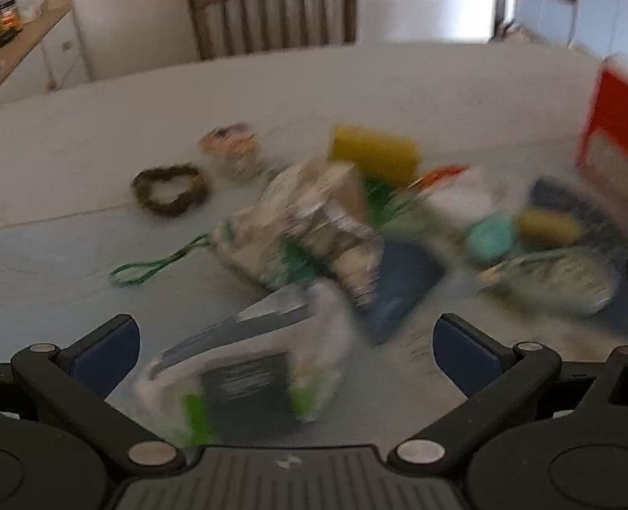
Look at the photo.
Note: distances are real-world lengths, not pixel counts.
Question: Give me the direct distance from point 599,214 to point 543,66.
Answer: 336 millimetres

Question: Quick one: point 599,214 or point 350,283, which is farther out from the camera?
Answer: point 599,214

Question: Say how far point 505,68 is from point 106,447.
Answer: 636 millimetres

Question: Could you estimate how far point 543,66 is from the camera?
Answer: 564 millimetres

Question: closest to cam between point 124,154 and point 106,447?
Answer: point 106,447

